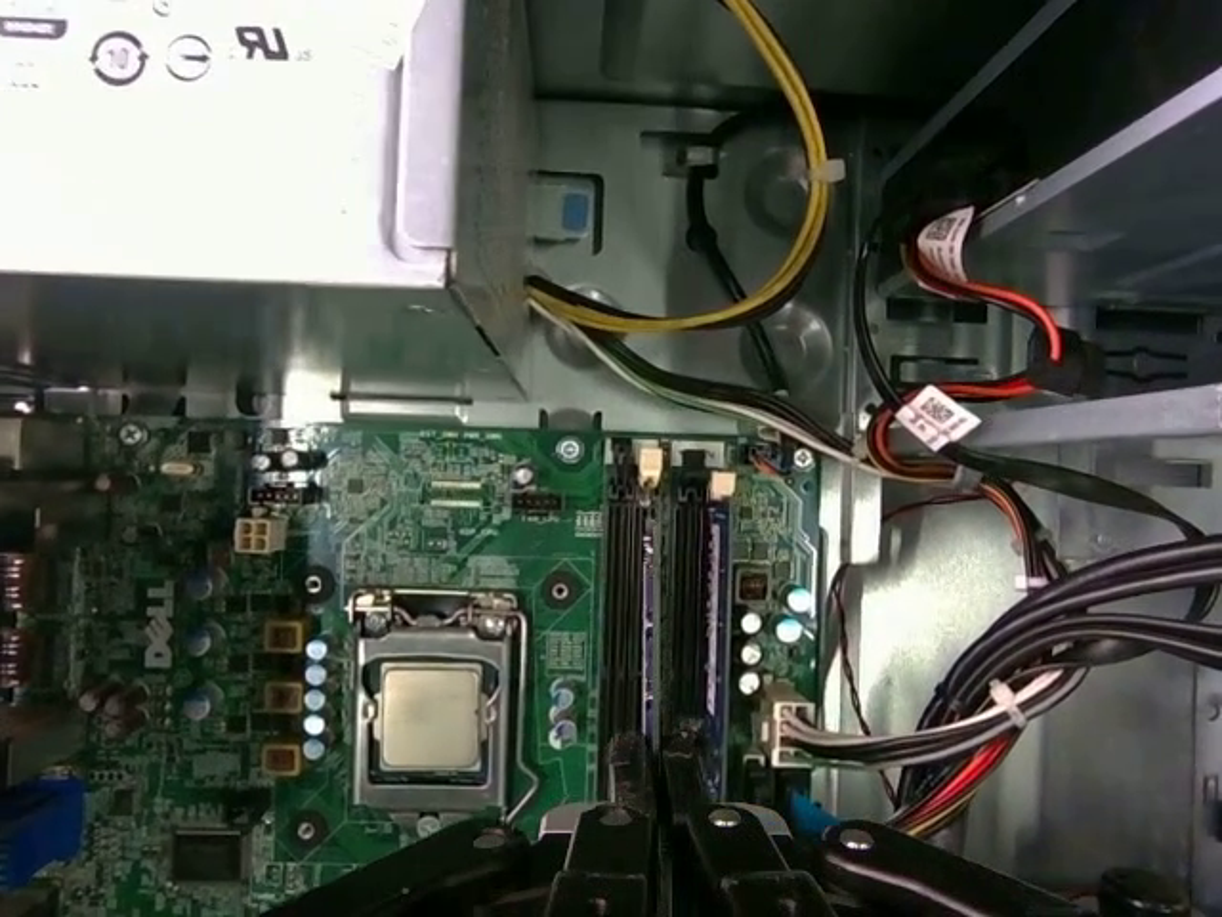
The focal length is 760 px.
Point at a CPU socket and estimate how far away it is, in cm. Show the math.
Location: (434, 696)
Opposite edges: (437, 591), (437, 812)
Size in the image = 812 − 591 = 221 px
Actual size ≈ 6.6 cm
Distance = focal length × actual size / size in the image = 760 × 6.6 / 221 = 22.7 cm
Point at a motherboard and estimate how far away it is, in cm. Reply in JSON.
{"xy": [329, 644], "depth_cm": 22.8}
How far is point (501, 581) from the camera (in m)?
0.233
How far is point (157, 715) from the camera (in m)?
0.228
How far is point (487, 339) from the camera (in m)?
0.132
